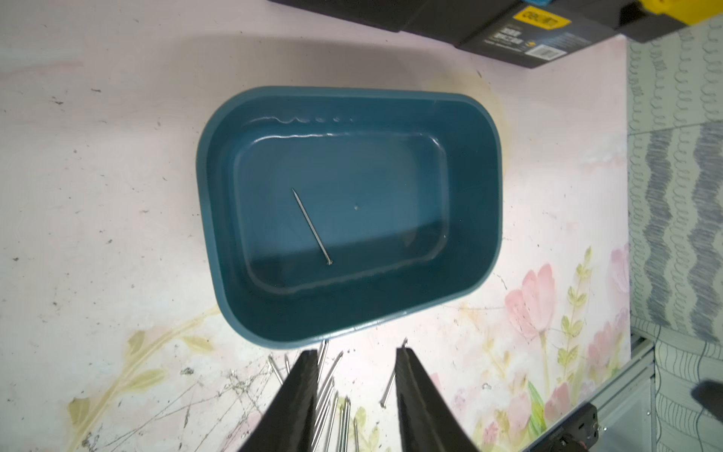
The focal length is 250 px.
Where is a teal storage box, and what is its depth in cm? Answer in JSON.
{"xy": [388, 161], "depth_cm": 26.1}
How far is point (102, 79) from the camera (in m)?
0.18
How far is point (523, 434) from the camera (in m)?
0.39
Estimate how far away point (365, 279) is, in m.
0.26
